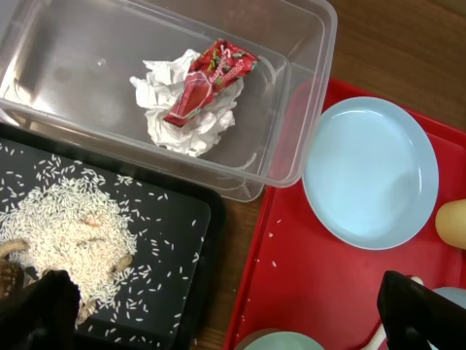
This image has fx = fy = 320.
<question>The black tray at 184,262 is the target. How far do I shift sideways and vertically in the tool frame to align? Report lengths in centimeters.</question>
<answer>4.7 centimeters to the left; 16.0 centimeters down</answer>
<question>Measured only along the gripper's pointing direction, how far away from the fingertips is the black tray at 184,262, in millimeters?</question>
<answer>191 millimeters</answer>
